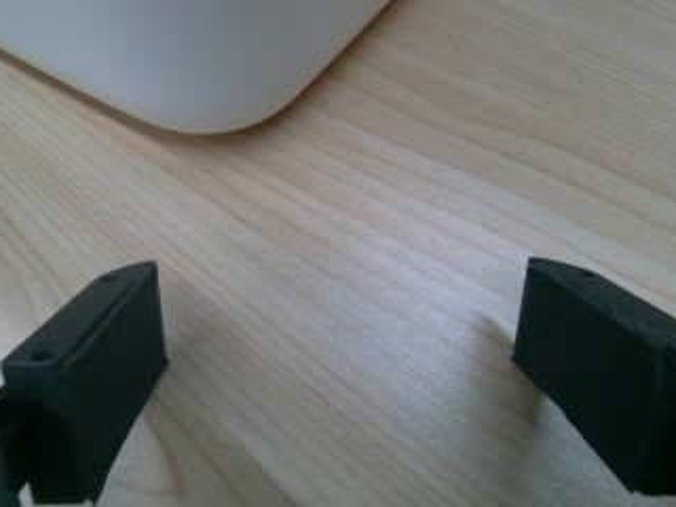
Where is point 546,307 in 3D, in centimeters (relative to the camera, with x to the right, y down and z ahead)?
(3.6, 0.9, 8.3)

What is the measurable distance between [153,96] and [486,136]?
96 mm

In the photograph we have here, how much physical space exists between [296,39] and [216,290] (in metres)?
0.070

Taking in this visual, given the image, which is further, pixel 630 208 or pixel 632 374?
pixel 630 208

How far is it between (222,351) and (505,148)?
0.324 feet

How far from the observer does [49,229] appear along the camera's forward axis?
11.5 centimetres

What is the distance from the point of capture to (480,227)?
125mm

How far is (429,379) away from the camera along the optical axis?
0.341 feet

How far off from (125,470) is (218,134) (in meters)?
0.092

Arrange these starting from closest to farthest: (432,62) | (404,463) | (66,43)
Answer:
(404,463), (66,43), (432,62)

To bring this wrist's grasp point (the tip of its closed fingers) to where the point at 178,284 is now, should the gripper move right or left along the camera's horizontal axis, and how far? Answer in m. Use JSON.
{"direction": "left", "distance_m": 0.039}

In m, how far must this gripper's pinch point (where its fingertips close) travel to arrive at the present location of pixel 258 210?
0.030

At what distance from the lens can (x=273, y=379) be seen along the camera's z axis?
0.101 meters

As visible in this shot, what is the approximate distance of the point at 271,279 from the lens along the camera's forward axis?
4.44 inches

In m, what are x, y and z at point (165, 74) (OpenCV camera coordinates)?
(-0.043, -0.045, 0.112)

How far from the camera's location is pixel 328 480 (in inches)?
3.63

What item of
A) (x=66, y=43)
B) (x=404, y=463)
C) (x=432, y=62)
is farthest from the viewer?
(x=432, y=62)

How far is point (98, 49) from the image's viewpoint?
11.3cm

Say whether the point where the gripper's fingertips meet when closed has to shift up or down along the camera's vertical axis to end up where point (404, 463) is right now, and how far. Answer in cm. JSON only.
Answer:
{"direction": "down", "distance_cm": 3.7}

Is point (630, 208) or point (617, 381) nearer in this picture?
point (617, 381)

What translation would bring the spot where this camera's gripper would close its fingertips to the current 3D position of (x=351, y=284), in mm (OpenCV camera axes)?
(3, 1, 1)

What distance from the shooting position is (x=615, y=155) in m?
0.141

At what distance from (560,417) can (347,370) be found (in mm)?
47

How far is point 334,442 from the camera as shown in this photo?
96 millimetres

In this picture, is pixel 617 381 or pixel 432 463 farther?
pixel 432 463

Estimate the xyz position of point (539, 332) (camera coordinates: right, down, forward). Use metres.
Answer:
(0.036, 0.014, 0.085)

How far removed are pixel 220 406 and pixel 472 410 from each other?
5.4cm
